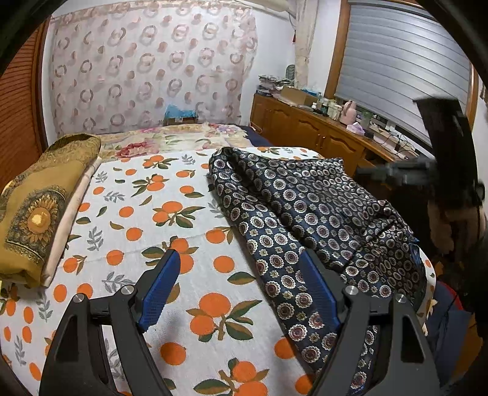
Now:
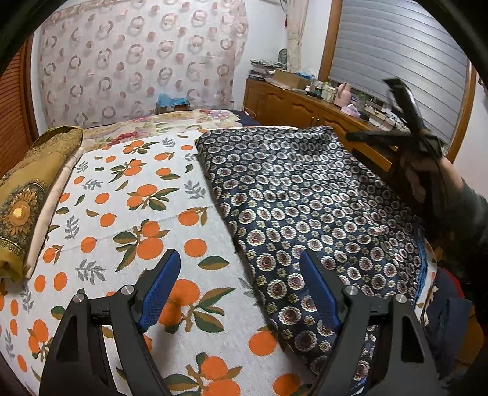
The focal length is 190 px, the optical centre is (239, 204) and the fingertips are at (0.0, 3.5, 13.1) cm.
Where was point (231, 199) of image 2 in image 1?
[250, 219]
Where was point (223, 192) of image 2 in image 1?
[241, 212]
